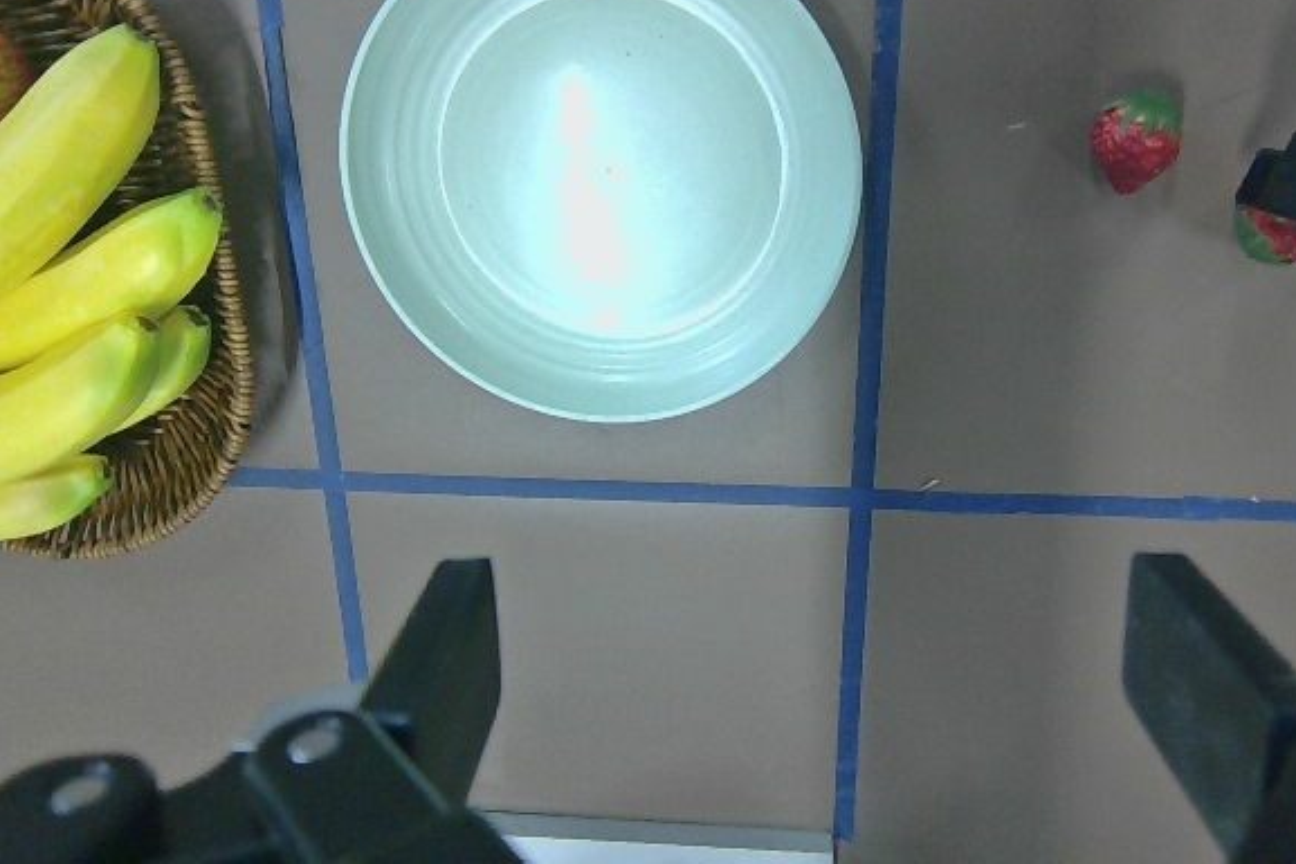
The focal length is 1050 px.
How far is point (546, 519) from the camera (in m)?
0.475
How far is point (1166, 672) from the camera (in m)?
0.131
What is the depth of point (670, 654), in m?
0.496
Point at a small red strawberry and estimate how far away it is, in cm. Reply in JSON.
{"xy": [1137, 129], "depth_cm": 37.3}
